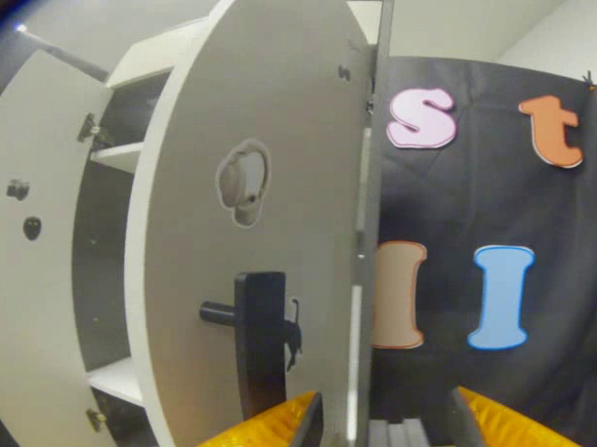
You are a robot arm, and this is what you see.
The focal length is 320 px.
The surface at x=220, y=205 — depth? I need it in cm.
16cm
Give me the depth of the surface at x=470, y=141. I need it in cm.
75cm
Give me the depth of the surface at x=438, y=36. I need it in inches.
69in
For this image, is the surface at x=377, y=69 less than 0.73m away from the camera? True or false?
True
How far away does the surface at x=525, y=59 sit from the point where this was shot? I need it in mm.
1373mm
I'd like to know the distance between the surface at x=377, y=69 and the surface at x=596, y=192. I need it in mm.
782mm
